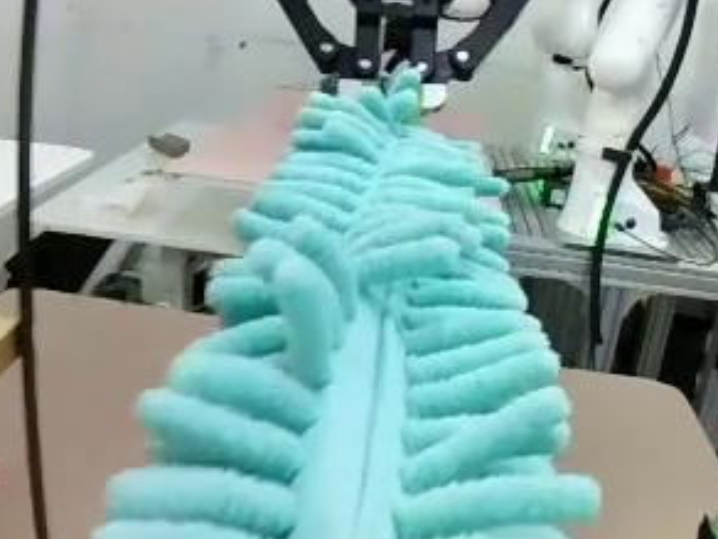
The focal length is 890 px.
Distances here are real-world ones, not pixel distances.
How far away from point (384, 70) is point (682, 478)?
0.377m

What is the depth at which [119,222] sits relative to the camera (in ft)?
5.882

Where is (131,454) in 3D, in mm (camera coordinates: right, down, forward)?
(-142, 113, 532)

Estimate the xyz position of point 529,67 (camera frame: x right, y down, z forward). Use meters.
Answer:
(0.557, -0.668, 2.835)

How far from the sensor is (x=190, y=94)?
3.050 meters

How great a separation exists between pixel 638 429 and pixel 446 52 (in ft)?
1.251

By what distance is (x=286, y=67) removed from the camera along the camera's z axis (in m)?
3.024

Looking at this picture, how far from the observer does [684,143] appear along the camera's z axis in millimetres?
2276

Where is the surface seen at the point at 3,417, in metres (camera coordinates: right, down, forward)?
(-0.236, 0.095, 0.551)

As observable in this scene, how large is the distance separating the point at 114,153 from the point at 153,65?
35.3cm

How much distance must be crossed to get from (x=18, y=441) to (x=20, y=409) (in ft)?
0.133

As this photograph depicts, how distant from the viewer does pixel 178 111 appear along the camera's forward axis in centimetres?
307.2

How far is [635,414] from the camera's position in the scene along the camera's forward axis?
65.7cm

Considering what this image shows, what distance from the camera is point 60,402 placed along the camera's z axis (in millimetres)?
582

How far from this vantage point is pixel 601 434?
2.041ft

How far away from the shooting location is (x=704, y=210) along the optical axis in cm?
191.7
